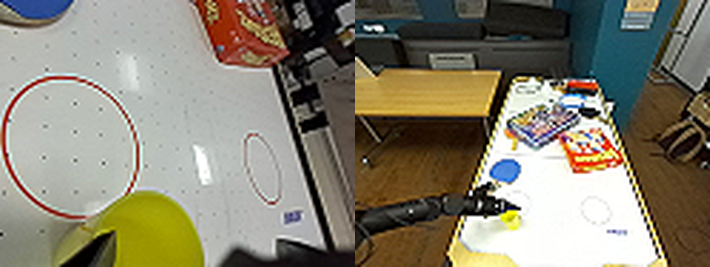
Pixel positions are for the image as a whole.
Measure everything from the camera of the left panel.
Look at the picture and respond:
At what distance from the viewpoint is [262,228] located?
387 millimetres

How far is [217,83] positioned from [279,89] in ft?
0.972

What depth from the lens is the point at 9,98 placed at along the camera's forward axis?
17.6 centimetres

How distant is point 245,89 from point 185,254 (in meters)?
0.391

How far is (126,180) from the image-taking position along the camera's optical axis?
0.759 feet

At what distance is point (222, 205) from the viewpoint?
0.331 meters

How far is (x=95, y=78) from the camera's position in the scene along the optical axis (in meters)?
0.240

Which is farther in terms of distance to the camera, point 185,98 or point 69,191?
point 185,98

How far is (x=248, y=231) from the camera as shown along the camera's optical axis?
1.170ft

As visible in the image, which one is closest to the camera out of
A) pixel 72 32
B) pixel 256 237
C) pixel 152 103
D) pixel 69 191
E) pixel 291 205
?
pixel 69 191

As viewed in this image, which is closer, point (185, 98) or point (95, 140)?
point (95, 140)

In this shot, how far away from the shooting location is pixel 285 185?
19.57 inches

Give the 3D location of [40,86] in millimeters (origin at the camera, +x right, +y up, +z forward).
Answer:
(-109, 38, 197)

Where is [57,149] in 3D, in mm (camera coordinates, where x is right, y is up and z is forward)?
(-92, -12, 192)

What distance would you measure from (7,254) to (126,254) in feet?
0.242

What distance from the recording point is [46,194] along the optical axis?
0.575 ft

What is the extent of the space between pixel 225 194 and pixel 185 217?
193 millimetres
